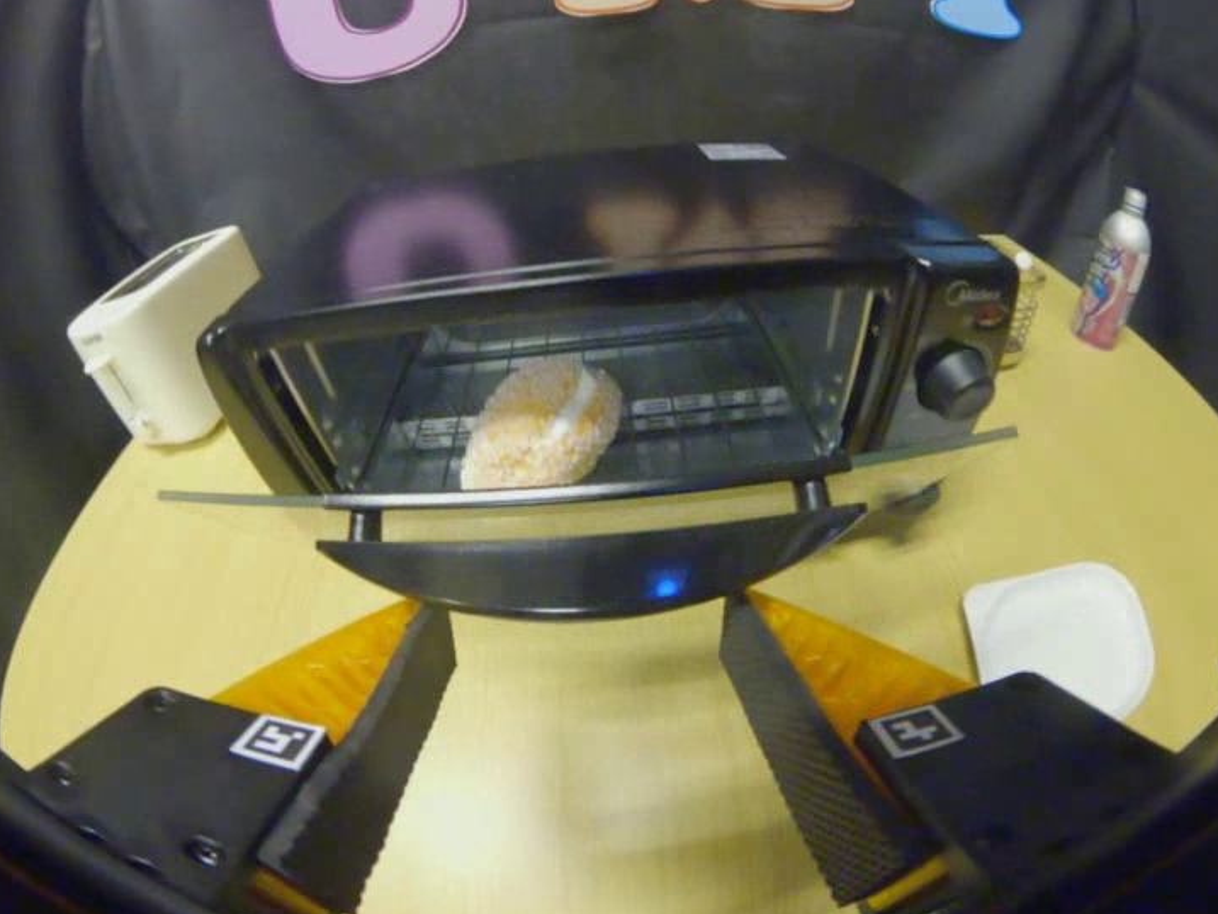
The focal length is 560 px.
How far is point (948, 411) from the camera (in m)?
0.195
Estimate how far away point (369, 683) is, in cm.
8.9
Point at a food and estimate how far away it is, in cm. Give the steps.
Position in the image: (541, 423)
Edge pixels: (473, 423), (619, 423)
Size in the image = 619 - 473 = 146 px
Actual size ≈ 6.0 cm
Distance from the camera = focal length * actual size / size in the image = 560 * 6.0 / 146 = 23.0 cm
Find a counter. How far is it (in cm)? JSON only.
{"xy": [583, 773], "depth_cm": 19.3}
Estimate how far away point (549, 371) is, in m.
0.240
